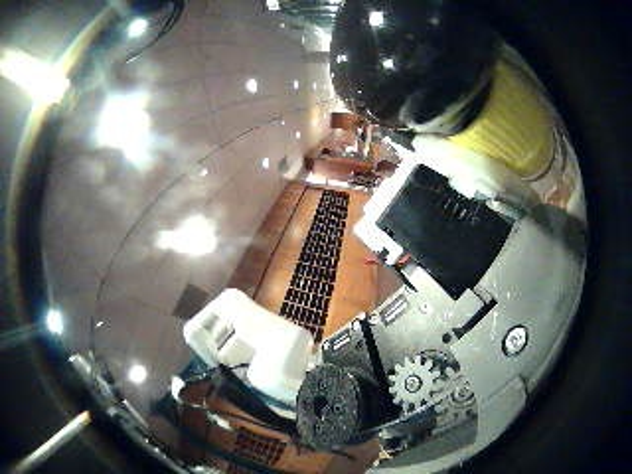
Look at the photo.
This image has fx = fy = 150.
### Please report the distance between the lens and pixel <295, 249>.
348.9 cm, roughly.

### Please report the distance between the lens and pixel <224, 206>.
251.0 cm, roughly.

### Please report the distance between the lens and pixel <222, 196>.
240.3 cm, roughly.

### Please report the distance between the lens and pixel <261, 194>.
356.3 cm, roughly.

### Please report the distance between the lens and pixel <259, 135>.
278.4 cm, roughly.

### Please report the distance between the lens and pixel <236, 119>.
204.0 cm, roughly.

